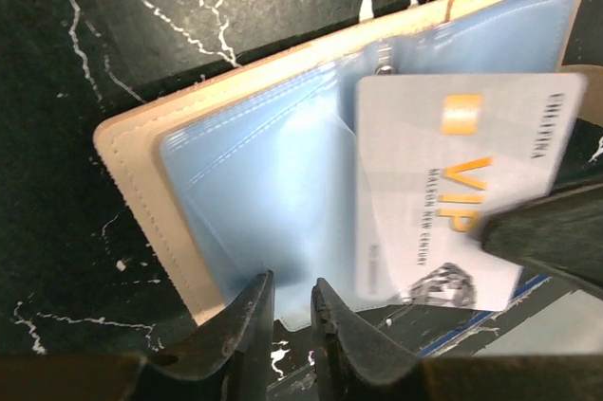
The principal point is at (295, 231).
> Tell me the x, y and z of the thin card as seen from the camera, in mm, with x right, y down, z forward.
[45, -27, 110]
